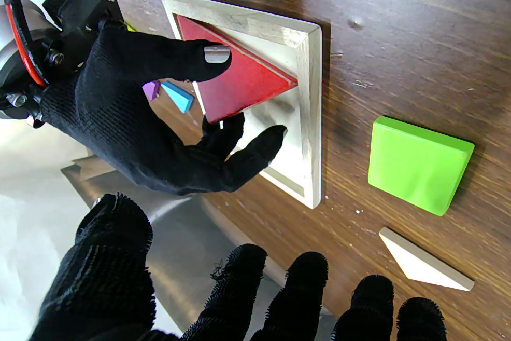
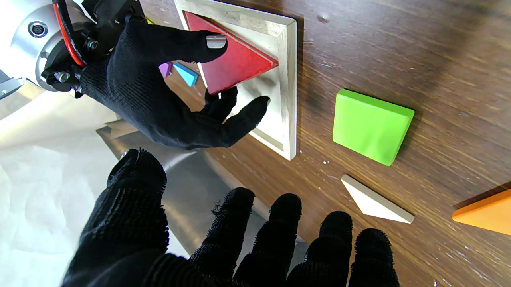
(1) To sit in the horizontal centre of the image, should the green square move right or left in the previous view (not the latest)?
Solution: left
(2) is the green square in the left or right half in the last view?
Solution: right
